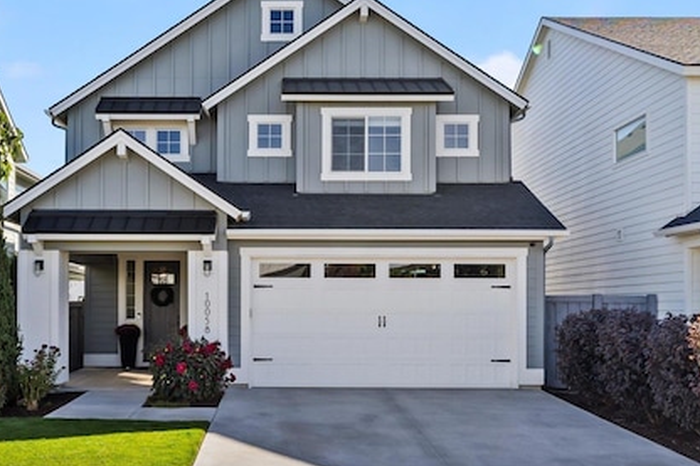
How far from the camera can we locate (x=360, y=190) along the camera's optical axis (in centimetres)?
1366

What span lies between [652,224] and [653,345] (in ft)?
16.9

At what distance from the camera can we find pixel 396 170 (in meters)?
13.7

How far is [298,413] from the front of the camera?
9.90 m

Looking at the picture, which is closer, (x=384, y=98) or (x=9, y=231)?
(x=384, y=98)

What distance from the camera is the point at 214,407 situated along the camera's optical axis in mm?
10236

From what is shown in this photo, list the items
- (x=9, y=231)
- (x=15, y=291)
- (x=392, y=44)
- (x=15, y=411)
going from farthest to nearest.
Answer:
(x=9, y=231), (x=392, y=44), (x=15, y=291), (x=15, y=411)

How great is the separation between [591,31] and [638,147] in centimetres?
349

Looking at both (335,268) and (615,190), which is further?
(615,190)

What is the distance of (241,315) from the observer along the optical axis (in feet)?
40.1

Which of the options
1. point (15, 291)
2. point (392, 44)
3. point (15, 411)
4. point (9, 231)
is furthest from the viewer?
point (9, 231)

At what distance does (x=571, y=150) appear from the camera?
17.3 metres

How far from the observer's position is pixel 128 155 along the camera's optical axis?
11.7 metres

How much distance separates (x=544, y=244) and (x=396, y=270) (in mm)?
2935

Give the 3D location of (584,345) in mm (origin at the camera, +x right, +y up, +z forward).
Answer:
(3945, -1909, 11583)

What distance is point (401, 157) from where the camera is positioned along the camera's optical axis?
13.7 m

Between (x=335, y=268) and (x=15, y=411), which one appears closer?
(x=15, y=411)

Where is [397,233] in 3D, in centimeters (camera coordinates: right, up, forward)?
(86, 0, 1225)

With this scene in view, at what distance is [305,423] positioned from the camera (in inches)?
363

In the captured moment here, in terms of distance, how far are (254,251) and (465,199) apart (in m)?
4.35

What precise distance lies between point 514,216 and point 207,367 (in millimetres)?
6354

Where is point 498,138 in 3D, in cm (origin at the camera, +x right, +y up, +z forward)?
(311, 198, 1442)

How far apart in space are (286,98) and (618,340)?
24.3ft
